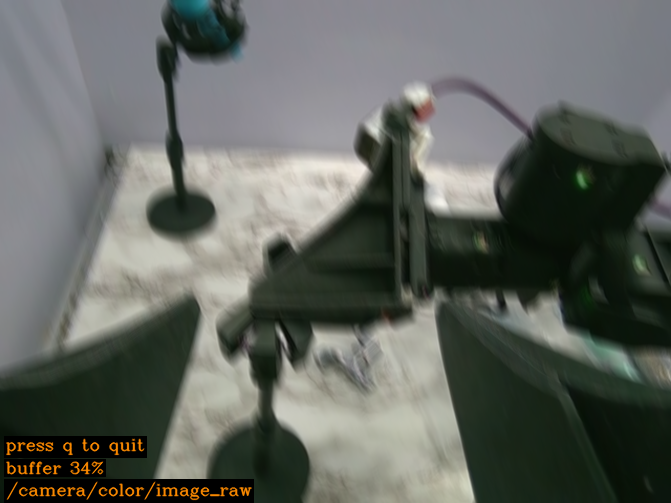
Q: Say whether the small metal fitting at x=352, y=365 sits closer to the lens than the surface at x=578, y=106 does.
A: Yes
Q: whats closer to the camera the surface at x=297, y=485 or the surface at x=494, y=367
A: The surface at x=494, y=367
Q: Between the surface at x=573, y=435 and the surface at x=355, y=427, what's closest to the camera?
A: The surface at x=573, y=435
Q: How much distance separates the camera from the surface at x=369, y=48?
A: 74.5 cm
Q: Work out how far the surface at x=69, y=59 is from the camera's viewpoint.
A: 64.4 cm
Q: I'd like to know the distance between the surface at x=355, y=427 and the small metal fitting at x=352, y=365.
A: 7.7 cm
